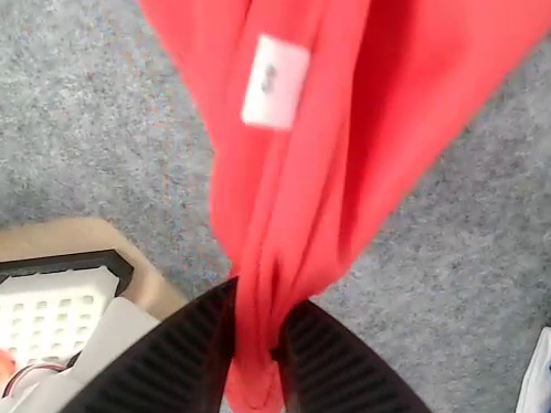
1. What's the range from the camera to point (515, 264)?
20.3 cm
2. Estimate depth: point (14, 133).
19.3 cm
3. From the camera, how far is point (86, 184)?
20.3 cm
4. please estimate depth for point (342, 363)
10.1 cm
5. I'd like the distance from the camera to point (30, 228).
21.5 cm
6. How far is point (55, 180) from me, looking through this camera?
20.3 cm
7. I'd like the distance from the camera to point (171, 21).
15.5 cm
